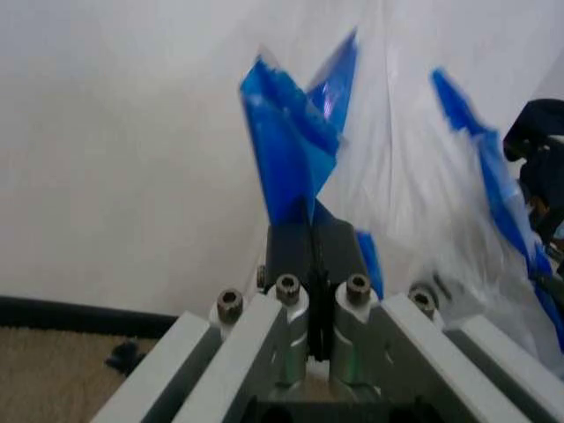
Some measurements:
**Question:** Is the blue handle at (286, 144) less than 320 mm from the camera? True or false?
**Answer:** True.

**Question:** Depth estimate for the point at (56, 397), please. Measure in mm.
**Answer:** Around 460 mm.

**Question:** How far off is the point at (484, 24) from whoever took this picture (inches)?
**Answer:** Around 19.6 in.

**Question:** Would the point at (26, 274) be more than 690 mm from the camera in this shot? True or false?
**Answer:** False.

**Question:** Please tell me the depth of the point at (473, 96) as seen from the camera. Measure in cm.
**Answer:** Around 56.1 cm.

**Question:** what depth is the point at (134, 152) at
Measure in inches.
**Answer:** Around 16.9 in.

